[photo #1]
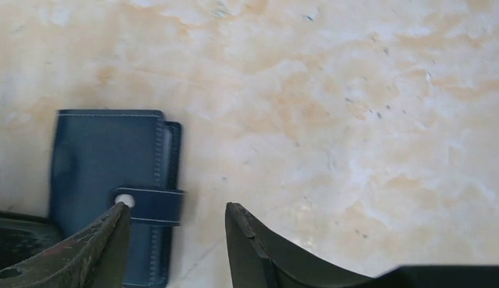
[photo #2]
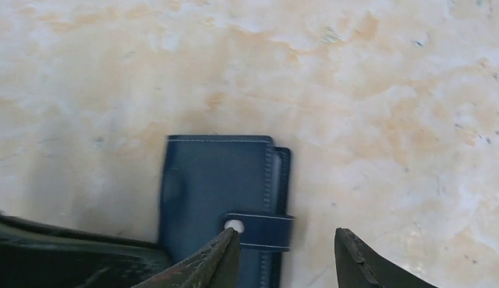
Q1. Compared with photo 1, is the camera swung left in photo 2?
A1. yes

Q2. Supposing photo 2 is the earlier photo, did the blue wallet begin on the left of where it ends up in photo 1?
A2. no

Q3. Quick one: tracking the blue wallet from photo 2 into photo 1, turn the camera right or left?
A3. left

